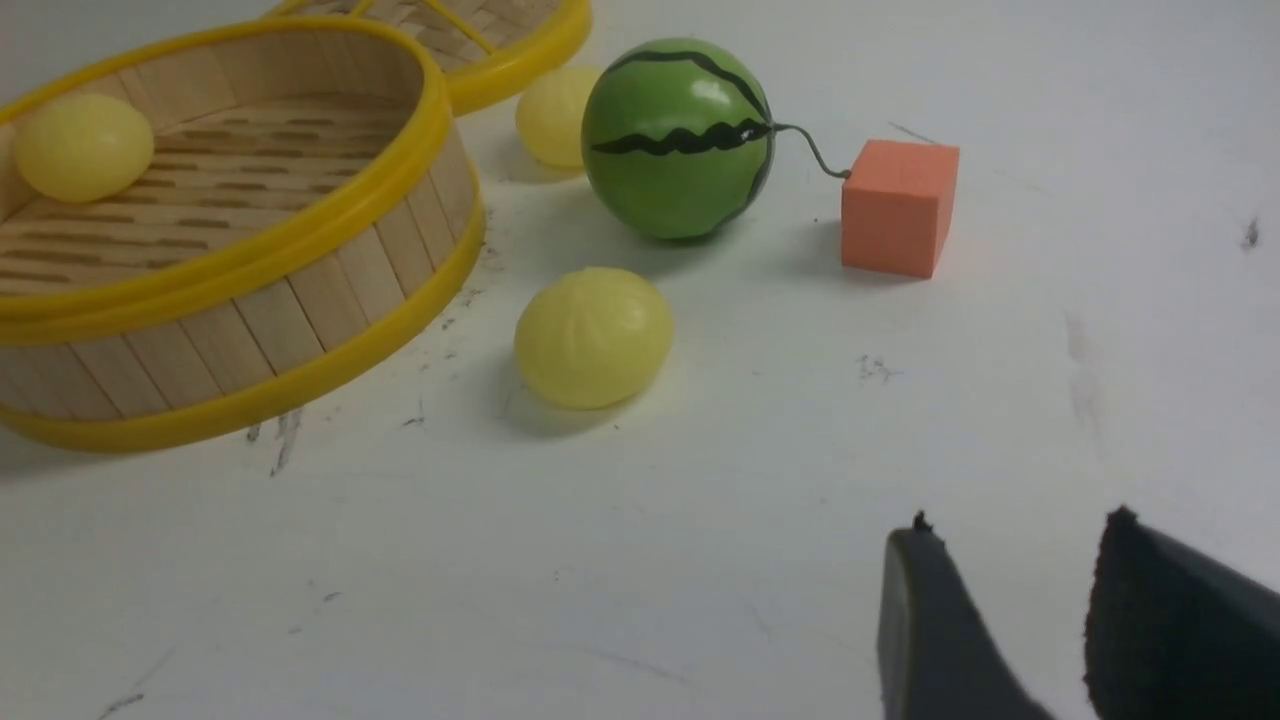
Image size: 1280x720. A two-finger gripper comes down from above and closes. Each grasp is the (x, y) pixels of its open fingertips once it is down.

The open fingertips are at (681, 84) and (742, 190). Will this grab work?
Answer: Yes

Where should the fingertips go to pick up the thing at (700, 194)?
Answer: [[561, 155], [793, 122]]

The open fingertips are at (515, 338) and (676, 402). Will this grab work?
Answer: Yes

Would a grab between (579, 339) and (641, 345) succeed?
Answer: No

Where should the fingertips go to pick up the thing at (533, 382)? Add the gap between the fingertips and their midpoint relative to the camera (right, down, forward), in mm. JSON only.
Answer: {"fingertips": [[484, 358], [718, 376]], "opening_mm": 86, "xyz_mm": [-22, -3, 315]}

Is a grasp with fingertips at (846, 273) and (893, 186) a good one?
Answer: Yes

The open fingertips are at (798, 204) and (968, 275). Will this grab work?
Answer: No

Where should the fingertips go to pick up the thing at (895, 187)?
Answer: [[825, 220], [978, 241]]

